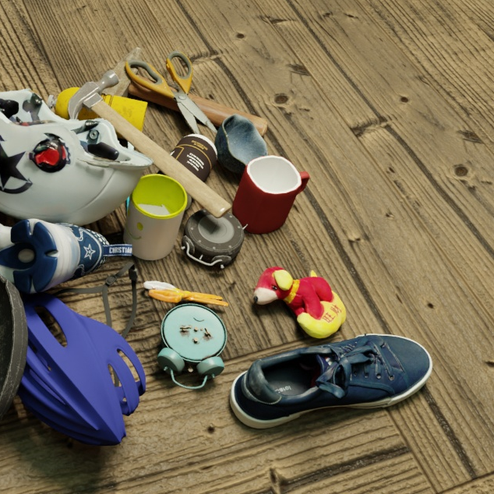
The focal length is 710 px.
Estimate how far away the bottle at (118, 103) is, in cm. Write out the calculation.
Edges: (54, 99), (145, 114)
True size parallel to the image plane: about 15.7 cm
Size in pixels = sqrt((145 - 54)^2 + (114 - 99)^2) = 92 px
Distance = focal length * true size / size in pixels = 710 * 15.7 / 92 = 121.2 cm
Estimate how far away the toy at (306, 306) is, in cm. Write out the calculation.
Edges: (261, 273), (344, 322)
True size parallel to the image plane: about 13.9 cm
Size in pixels = sqrt((344 - 261)^2 + (322 - 273)^2) = 96 px
Distance = focal length * true size / size in pixels = 710 * 13.9 / 96 = 102.8 cm
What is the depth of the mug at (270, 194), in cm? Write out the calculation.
Edges: (288, 160), (246, 231)
True size parallel to the image plane: about 13.1 cm
Size in pixels = sqrt((288 - 246)^2 + (231 - 160)^2) = 82 px
Distance = focal length * true size / size in pixels = 710 * 13.1 / 82 = 113.4 cm
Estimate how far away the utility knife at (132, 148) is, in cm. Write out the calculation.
Edges: (129, 143), (128, 210)
True size parallel to the image plane: about 10.8 cm
Size in pixels = sqrt((129 - 128)^2 + (210 - 143)^2) = 67 px
Distance = focal length * true size / size in pixels = 710 * 10.8 / 67 = 114.4 cm
